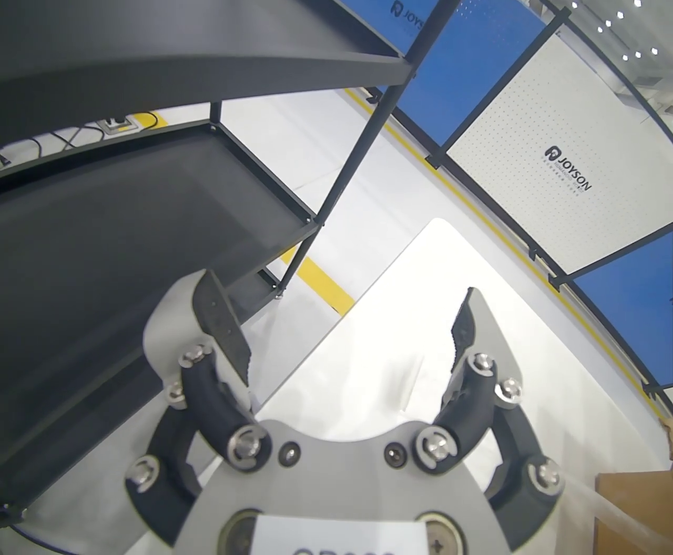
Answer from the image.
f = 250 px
Measured in 3D, the distance from point (398, 109) to point (143, 193) is 2.15 metres.
The image puts point (437, 221) at a depth of 0.38 metres.
The estimated distance from point (530, 238) to point (437, 221) is 2.27 metres.
